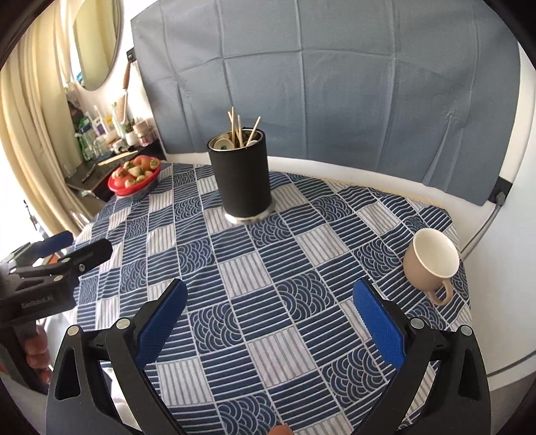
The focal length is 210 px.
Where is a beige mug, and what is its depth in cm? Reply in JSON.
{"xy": [430, 259], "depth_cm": 27.2}
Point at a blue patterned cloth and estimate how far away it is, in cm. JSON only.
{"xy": [270, 340], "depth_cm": 25.6}
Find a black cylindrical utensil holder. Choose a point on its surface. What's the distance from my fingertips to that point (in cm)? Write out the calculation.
Where the fingertips would meet: pixel (268, 279), depth ≈ 12.9 cm
Black cylindrical utensil holder: pixel (241, 169), depth ≈ 33.9 cm
Forward = object depth - fingertip depth = 33.9 - 12.9 = 21.0 cm
Right of the fingertips ≈ -4.5 cm
Down from the fingertips ≈ -12.5 cm
Total distance = √(forward² + right² + down²) = √(21.0² + (-4.5)² + (-12.5)²) = 24.8 cm
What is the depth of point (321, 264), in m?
0.34
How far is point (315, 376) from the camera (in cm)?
21.1
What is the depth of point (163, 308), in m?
0.08
